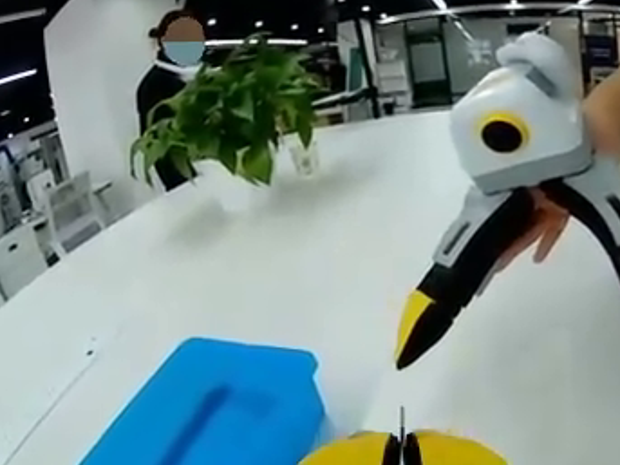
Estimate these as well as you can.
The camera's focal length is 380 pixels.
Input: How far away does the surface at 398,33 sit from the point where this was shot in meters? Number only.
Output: 5.006
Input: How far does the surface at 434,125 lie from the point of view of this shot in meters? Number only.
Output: 1.296
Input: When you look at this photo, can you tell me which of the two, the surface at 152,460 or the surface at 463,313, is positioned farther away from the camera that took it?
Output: surface at 463,313
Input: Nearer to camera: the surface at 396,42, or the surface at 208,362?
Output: surface at 208,362
